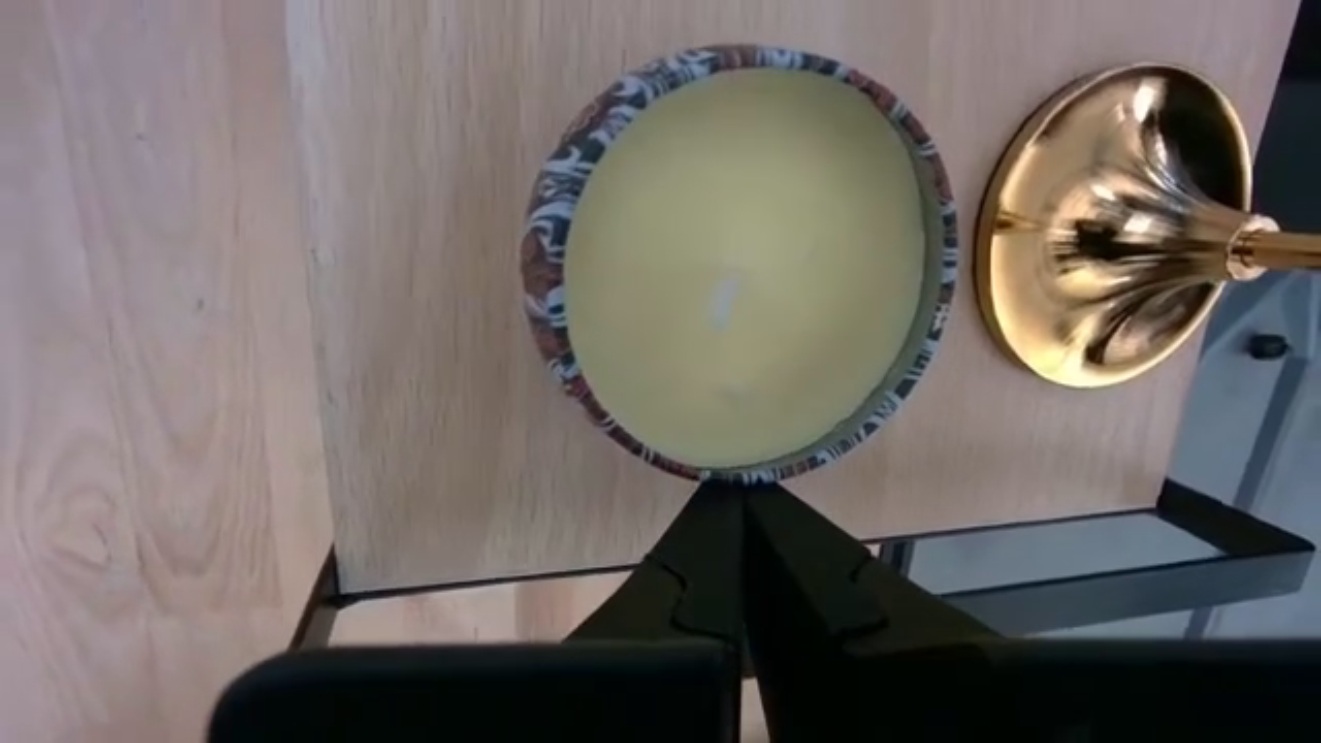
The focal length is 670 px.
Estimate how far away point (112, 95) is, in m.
0.21
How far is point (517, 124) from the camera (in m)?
0.11
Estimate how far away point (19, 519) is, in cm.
23.7
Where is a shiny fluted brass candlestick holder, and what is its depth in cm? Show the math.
Location: (1117, 228)
Endpoints: (981, 303), (1246, 146)
Span in the image = √((1246 - 981)² + (303 - 146)²) = 308 px
Real span ≈ 6.4 cm
Depth = focal length · real span / span in the image = 670 · 6.4 / 308 = 13.9 cm
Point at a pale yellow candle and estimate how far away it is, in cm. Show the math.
Location: (746, 259)
Endpoints: (745, 71), (745, 465)
Span in the image = 465 - 71 = 394 px
Real span ≈ 5.4 cm
Depth = focal length · real span / span in the image = 670 · 5.4 / 394 = 9.2 cm
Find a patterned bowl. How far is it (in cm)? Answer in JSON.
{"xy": [675, 71], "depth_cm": 7.7}
